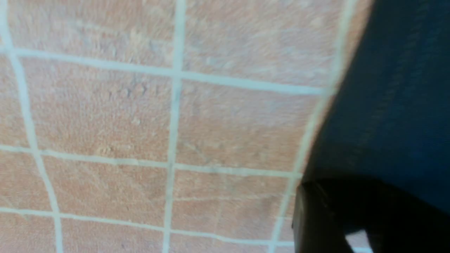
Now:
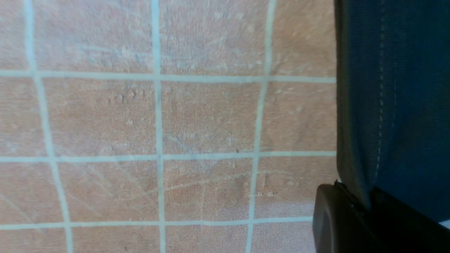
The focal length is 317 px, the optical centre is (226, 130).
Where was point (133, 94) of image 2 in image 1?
[143, 89]
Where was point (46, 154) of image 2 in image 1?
[28, 145]
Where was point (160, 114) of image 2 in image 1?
[176, 118]
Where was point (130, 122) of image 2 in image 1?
[136, 121]
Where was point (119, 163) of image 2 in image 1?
[119, 166]
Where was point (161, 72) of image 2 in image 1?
[183, 68]
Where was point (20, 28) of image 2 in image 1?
out of view
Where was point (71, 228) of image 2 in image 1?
[61, 219]
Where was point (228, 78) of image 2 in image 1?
[274, 86]
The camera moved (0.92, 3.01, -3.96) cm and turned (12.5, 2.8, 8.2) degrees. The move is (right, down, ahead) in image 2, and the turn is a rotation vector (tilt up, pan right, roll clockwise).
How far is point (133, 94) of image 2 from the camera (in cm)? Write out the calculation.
Same point in image 1: (143, 89)
Lens distortion: small
With the camera's turn undone = (143, 89) rotated by (-12.5, -2.8, -8.2) degrees = (126, 172)
Disparity in y = 172 - 94 = 78 px
Pixels from centre = 172 - 130 = 42 px
Depth = (focal length · move down - pixels from centre · move ahead) / disparity = (317 · 3.01 - 42 · (-3.96)) / 78 = (954.17 - (-166.32)) / 78 = 1120.49 / 78 = 14.4 cm
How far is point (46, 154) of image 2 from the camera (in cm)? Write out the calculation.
Same point in image 1: (28, 145)
Lens distortion: small
With the camera's turn undone = (28, 145) rotated by (-12.5, -2.8, -8.2) degrees = (6, 250)
Disparity in y = 250 - 154 = 96 px
Pixels from centre = 250 - 130 = 120 px
Depth = (focal length · move down - pixels from centre · move ahead) / disparity = (317 · 3.01 - 120 · (-3.96)) / 96 = (954.17 - (-475.2)) / 96 = 1429.37 / 96 = 14.9 cm
